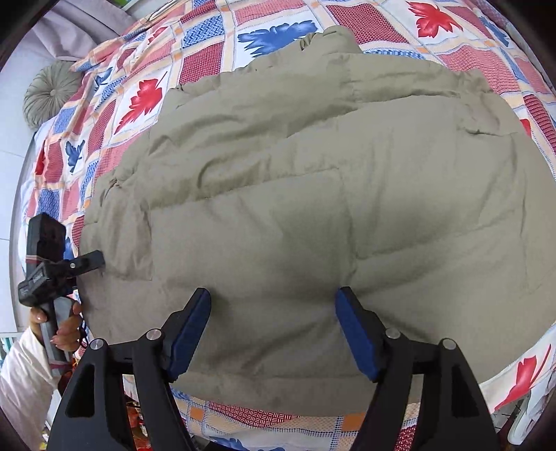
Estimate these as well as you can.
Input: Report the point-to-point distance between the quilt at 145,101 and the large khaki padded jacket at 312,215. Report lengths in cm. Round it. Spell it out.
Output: Forty-three centimetres
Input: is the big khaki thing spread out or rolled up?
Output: It's spread out.
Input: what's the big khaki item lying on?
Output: A patterned patchwork quilt
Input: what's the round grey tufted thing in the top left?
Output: A round cushion
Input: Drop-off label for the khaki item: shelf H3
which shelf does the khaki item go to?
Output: It goes to shelf H3.
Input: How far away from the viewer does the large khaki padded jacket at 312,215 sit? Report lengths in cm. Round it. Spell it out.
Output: Eleven centimetres
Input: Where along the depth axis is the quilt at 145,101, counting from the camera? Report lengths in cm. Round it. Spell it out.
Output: Thirty-one centimetres
